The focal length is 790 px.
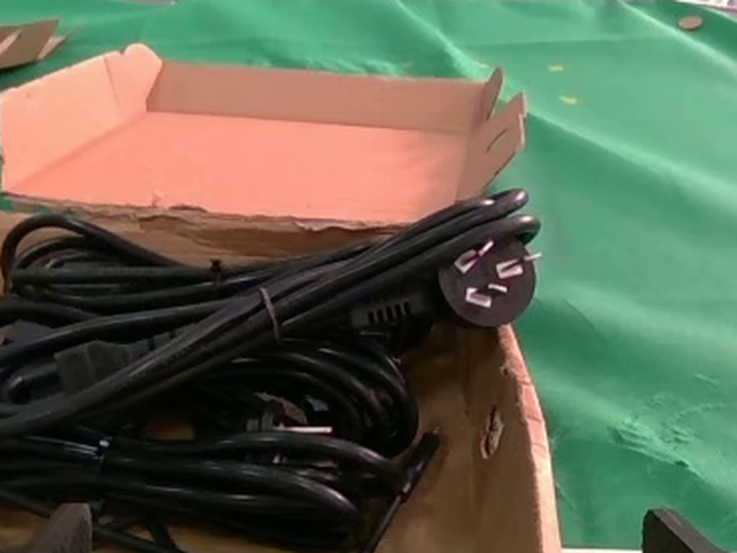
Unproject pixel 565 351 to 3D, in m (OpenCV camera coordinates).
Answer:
(0.084, 0.031, 0.342)

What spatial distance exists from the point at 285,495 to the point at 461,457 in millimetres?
73

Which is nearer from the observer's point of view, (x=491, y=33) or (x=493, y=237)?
(x=493, y=237)

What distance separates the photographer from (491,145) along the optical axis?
415 mm

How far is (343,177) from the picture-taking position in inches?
17.54

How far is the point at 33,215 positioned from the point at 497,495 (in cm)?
24.0

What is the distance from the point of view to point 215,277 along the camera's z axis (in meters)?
0.34

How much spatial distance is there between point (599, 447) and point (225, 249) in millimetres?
183

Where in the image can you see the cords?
[201, 363]

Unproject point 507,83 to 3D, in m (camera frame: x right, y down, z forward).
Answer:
(0.100, -0.139, 0.556)

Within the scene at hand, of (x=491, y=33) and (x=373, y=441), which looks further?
(x=491, y=33)

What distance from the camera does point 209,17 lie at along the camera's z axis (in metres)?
0.66

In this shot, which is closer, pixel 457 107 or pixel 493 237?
pixel 493 237

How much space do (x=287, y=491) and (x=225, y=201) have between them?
7.43 inches

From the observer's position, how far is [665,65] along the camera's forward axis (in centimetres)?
57.8

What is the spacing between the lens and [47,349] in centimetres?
28.3

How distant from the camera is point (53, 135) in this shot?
1.408 ft

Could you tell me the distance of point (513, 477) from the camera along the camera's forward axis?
0.845ft
